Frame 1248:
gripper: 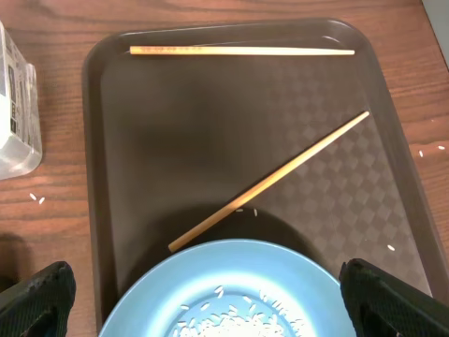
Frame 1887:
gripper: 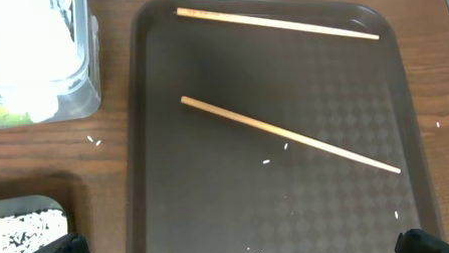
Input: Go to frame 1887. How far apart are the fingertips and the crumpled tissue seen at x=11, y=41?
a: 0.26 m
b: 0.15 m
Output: a
